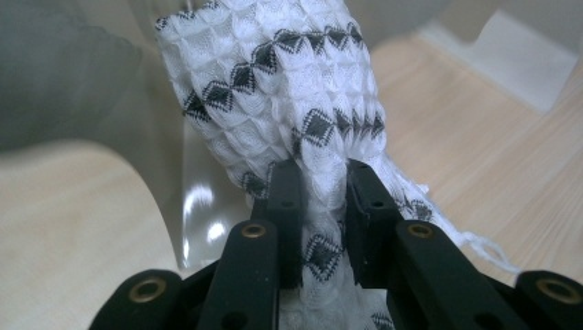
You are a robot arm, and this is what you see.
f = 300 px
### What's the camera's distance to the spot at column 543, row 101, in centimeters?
About 23 cm.

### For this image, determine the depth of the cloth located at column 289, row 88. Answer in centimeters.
About 9 cm.

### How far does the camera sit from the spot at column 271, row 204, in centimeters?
About 8 cm.

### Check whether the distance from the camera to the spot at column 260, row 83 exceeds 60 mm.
Yes.

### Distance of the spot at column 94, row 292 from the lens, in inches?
About 6 in.

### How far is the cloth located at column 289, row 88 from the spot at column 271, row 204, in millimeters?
About 37 mm.

